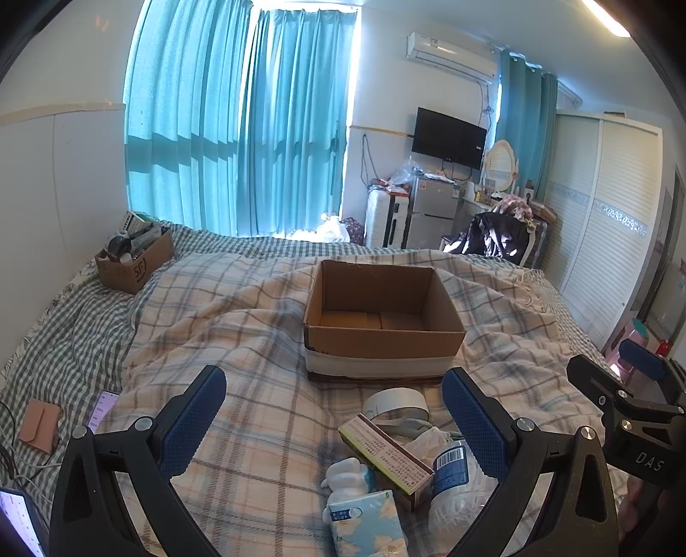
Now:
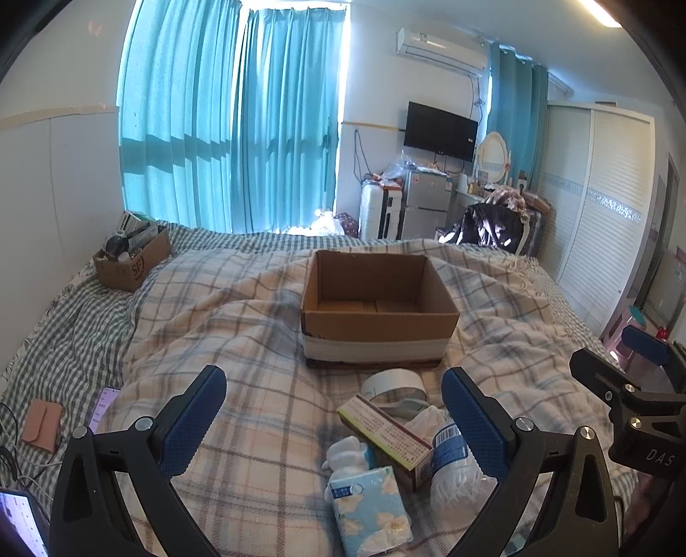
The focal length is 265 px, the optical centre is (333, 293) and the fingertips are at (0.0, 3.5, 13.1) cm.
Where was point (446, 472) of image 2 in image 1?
[445, 497]
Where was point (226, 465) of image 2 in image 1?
[224, 483]
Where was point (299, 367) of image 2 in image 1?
[300, 381]
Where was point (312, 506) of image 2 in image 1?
[310, 526]
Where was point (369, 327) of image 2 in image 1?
[374, 343]
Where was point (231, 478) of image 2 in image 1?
[229, 497]
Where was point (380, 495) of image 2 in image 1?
[378, 518]
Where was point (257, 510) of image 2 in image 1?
[254, 530]
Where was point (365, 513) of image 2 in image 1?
[363, 536]
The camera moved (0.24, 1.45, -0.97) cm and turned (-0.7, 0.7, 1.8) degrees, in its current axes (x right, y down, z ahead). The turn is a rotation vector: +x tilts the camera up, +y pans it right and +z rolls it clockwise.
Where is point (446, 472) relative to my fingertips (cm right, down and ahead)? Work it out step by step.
Same point in image 1: (445, 497)
Lens distortion: too large to triangulate
Depth ≈ 17.1 cm
Right of the camera ≈ 9.6 cm
Down from the camera ≈ 15.2 cm
From the fingertips = (right, down, depth) - fingertips = (9.6, 15.2, 17.1) - (0.0, 3.5, 13.1) = (9.6, 11.7, 4.0) cm
Between the fingers? no
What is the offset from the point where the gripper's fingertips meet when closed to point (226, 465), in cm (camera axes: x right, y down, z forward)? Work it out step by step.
Same point in image 1: (224, 483)
Lens distortion: too large to triangulate
Depth ≈ 17.5 cm
Right of the camera ≈ -9.0 cm
Down from the camera ≈ 14.5 cm
From the fingertips = (right, down, depth) - fingertips = (-9.0, 14.5, 17.5) - (0.0, 3.5, 13.1) = (-9.0, 11.0, 4.4) cm
Between the fingers? no
